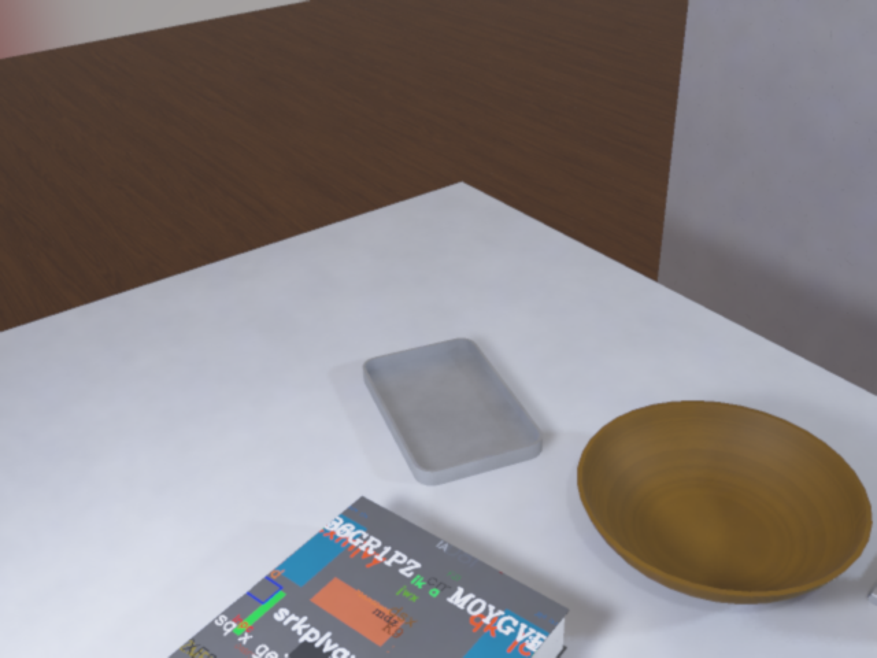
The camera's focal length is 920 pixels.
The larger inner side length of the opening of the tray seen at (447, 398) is 132 millimetres.
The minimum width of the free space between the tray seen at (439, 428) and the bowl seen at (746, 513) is 49 millimetres.
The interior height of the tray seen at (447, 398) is 10 millimetres.
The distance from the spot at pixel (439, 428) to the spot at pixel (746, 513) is 203 millimetres.
